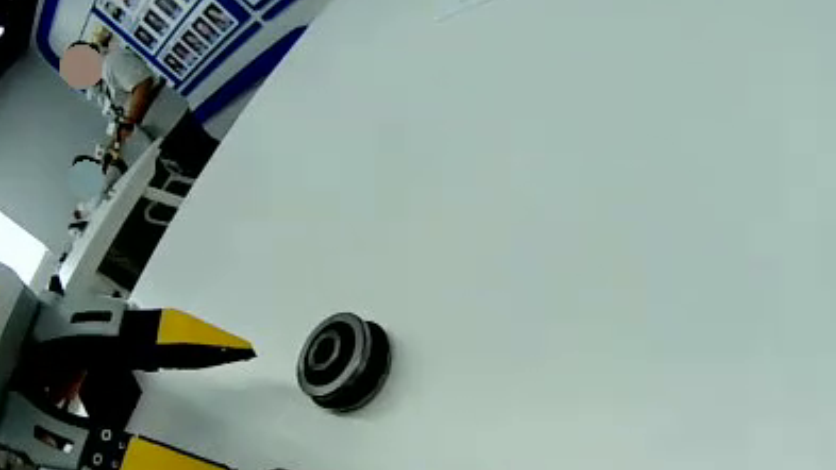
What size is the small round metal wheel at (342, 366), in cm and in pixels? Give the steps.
Physical size ≈ 4.2 cm
Edges: (322, 407), (365, 321)
Apparent size = √((365 - 322)² + (407 - 321)²) = 96 px
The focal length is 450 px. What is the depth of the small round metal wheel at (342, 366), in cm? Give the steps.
Depth = focal length × physical size / apparent size = 450 × 4.2 / 96 = 19.7 cm
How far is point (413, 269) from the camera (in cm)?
22.0
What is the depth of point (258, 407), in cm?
23.8
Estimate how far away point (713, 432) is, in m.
0.097
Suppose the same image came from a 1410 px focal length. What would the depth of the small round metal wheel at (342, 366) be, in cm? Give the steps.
Depth = focal length × physical size / apparent size = 1410 × 4.2 / 96 = 61.7 cm
